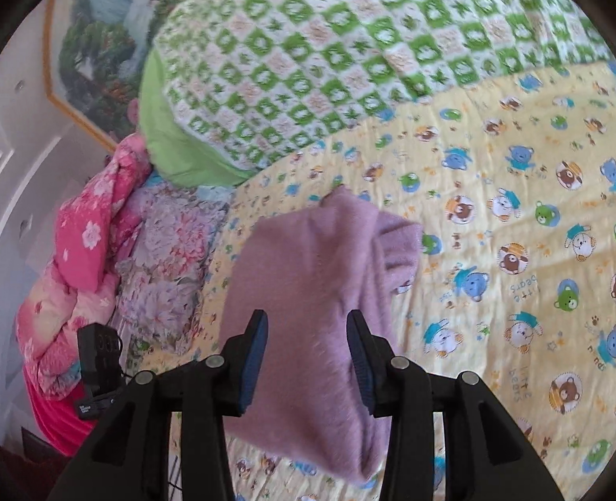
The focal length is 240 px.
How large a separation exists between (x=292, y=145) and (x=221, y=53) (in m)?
0.233

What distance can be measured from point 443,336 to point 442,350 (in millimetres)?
13

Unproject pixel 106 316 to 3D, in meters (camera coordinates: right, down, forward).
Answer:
(-0.533, 0.172, 0.466)

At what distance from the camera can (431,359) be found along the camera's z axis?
0.176m

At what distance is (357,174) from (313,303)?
19.2 cm

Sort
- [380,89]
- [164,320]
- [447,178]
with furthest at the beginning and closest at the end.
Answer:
[164,320]
[380,89]
[447,178]

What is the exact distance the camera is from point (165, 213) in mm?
589

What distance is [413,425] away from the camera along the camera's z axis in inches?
1.85

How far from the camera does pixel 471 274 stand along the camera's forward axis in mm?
188

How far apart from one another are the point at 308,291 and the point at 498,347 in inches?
7.34

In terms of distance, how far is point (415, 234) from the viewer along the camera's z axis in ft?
0.762

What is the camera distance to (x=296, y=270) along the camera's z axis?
0.882 feet

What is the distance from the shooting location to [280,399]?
7.37 inches

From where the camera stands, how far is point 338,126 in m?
0.387

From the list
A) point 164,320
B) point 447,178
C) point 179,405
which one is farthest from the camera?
point 164,320

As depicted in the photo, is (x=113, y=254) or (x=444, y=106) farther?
(x=113, y=254)

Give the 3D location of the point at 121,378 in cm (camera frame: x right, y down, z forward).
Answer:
(-25.0, 16.9, 22.2)

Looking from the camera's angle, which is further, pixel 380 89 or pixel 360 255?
pixel 380 89

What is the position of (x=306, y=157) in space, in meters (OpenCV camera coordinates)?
(-0.003, -0.171, 0.427)

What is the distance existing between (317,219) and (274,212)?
7.49 inches

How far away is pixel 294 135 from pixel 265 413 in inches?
17.42

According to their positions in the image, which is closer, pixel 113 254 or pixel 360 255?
pixel 360 255

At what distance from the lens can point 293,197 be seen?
41.1 cm
